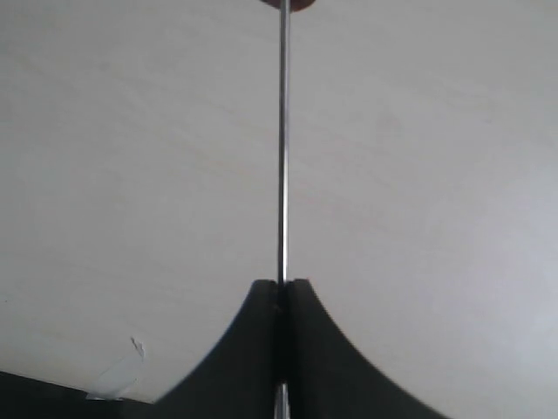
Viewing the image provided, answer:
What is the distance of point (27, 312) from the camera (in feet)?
0.921

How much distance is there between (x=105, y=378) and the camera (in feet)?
0.953

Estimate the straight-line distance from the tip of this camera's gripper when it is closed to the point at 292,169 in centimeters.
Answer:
18.4

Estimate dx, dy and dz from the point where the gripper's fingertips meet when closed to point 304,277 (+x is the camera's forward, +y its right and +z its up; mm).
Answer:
(185, 18, -27)

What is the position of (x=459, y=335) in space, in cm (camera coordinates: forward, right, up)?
(32.8, 13.8, -10.8)

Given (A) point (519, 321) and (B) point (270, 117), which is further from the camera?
(A) point (519, 321)

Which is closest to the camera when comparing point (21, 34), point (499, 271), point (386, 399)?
point (386, 399)

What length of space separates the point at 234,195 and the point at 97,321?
0.402 ft

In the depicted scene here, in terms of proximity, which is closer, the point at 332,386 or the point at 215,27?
the point at 332,386

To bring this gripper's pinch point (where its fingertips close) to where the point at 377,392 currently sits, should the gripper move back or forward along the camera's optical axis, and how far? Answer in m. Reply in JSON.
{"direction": "back", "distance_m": 0.053}

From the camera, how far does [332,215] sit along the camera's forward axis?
304 millimetres

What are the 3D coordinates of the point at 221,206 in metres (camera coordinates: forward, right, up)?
(0.292, -0.038, -0.010)

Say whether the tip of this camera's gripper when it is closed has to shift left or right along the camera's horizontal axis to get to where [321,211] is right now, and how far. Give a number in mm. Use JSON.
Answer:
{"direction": "right", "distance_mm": 29}

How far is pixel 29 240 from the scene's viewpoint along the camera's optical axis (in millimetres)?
277

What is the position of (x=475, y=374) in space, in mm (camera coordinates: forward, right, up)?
(332, 152, -140)

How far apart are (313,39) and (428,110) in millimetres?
96

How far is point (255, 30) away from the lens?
0.285 meters

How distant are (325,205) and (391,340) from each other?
112 millimetres

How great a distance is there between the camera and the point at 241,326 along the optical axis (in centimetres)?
9.0

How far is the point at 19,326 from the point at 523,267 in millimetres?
360

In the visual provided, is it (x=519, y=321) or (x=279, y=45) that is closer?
(x=279, y=45)

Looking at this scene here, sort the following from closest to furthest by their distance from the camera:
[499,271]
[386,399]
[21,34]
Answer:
[386,399]
[21,34]
[499,271]

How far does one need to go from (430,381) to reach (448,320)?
48 mm

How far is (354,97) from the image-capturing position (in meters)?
0.299

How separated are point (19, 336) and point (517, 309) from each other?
1.168ft

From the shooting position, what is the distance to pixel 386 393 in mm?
67

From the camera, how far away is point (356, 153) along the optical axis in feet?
0.994
